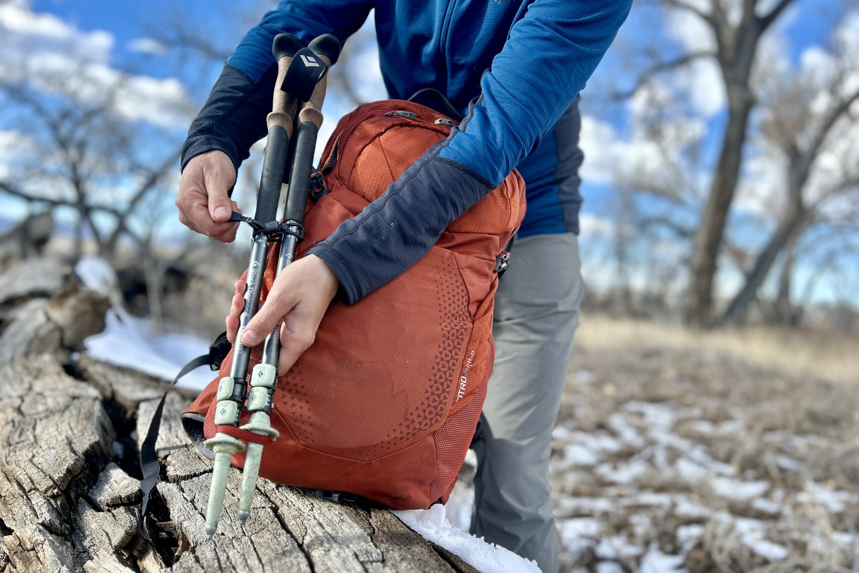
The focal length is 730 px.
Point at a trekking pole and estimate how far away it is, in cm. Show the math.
Location: (253, 284)
Opposite edges: (209, 535), (291, 37)
Size in pixels = sqrt((291 - 209)^2 + (535 - 37)^2) = 505 px
Real size: about 60.8 cm
Depth = focal length * real size / size in pixels = 730 * 60.8 / 505 = 87.9 cm
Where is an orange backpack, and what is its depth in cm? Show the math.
Location: (392, 337)
Opposite edges: (350, 491), (436, 113)
Size in pixels = sqrt((436 - 350)^2 + (491 - 113)^2) = 388 px
Real size: about 48.2 cm
Depth = focal length * real size / size in pixels = 730 * 48.2 / 388 = 90.7 cm
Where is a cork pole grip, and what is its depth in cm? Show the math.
Location: (283, 100)
Opposite edges: (284, 56), (287, 136)
Size in pixels = sqrt((287 - 284)^2 + (136 - 56)^2) = 80 px
Real size: about 10.7 cm
Depth = focal length * real size / size in pixels = 730 * 10.7 / 80 = 97.6 cm
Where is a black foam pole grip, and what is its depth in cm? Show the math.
Location: (301, 171)
Opposite edges: (293, 220), (308, 121)
Size in pixels = sqrt((308 - 293)^2 + (220 - 121)^2) = 100 px
Real size: about 12.8 cm
Depth = focal length * real size / size in pixels = 730 * 12.8 / 100 = 93.4 cm
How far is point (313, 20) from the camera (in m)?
1.165
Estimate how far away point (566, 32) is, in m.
0.927
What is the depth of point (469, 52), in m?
1.082
